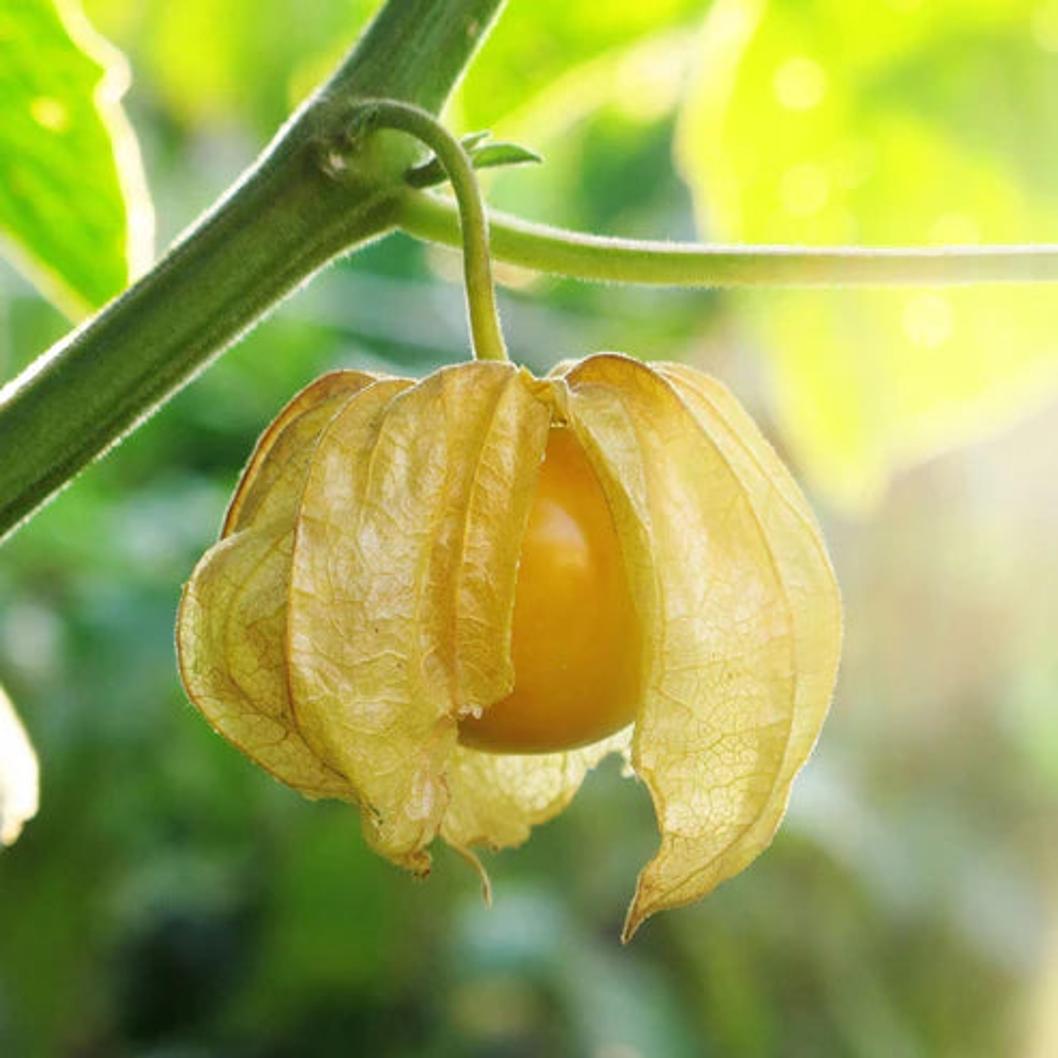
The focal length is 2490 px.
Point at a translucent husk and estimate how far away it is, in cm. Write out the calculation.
Location: (436, 580)
Edges: (198, 574), (835, 644)
Span in the image = √((835 - 198)² + (644 - 574)²) = 641 px
Real span ≈ 3.7 cm
Depth = focal length × real span / span in the image = 2490 × 3.7 / 641 = 14.4 cm
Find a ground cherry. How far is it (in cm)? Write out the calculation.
Location: (567, 621)
Edges: (554, 750), (576, 441)
Span in the image = √((576 - 554)² + (750 - 441)²) = 310 px
Real span ≈ 1.8 cm
Depth = focal length × real span / span in the image = 2490 × 1.8 / 310 = 14.5 cm
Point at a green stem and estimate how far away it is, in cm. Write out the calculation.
Location: (464, 215)
Edges: (408, 104), (505, 359)
Span in the image = √((505 - 408)² + (359 - 104)²) = 273 px
Real span ≈ 1.6 cm
Depth = focal length × real span / span in the image = 2490 × 1.6 / 273 = 14.6 cm
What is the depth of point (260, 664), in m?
0.14
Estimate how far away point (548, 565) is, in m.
0.15
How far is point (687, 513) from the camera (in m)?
0.15
